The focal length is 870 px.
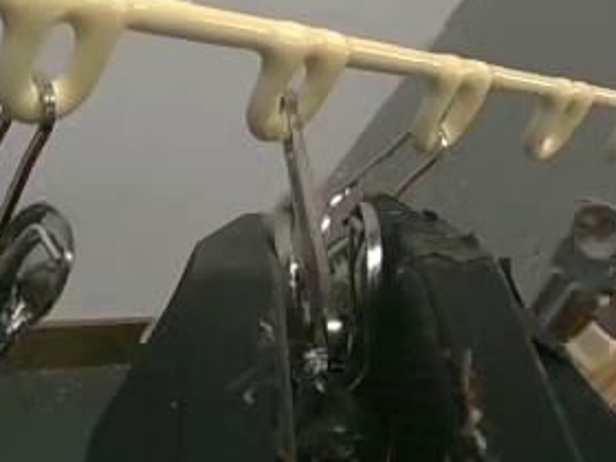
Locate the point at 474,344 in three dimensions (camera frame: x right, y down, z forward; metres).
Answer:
(0.014, 0.009, 0.074)

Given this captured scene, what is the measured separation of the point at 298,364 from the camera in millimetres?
92

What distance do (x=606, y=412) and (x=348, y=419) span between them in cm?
2.9

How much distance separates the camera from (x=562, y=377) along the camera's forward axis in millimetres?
74

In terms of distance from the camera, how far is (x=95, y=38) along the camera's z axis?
0.099 m

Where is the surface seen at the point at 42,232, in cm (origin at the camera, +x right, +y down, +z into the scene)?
(-3.9, 0.0, 12.7)

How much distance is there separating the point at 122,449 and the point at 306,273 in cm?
3.7

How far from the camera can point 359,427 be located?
9.2 centimetres

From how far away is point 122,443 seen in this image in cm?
6.5

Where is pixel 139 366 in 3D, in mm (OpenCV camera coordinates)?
(-14, 11, 72)

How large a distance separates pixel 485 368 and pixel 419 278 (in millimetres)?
13

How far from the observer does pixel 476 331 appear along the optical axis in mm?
75

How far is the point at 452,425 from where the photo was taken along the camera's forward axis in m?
0.068

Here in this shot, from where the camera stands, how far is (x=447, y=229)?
0.304 ft

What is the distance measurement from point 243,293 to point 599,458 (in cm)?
3.2

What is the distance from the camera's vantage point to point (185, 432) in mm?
64
